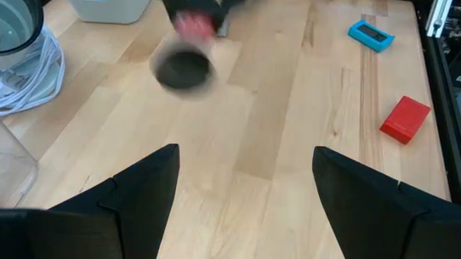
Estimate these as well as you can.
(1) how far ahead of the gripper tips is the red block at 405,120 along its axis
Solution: 22.1 cm.
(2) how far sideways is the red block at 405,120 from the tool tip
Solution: Right by 22.2 cm.
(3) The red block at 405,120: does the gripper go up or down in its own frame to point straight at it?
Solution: Down.
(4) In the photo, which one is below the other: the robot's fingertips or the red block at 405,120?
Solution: The robot's fingertips.
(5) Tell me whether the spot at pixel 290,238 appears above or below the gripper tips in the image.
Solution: Below.
